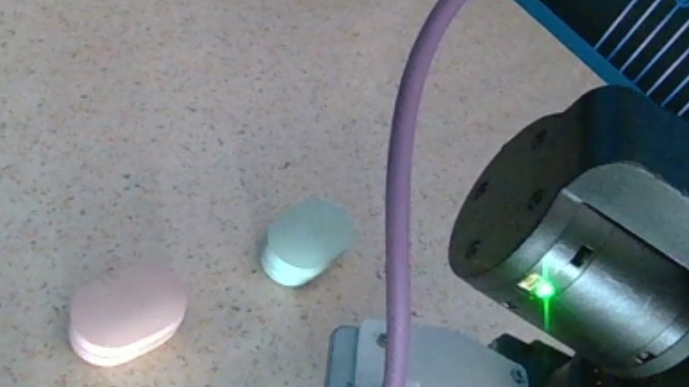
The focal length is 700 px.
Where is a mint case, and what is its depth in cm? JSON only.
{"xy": [307, 241], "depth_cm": 39.9}
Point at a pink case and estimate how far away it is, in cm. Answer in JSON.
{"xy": [129, 314], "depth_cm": 33.1}
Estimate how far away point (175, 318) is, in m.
0.339
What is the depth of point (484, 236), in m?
0.201
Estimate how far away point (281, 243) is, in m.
0.392
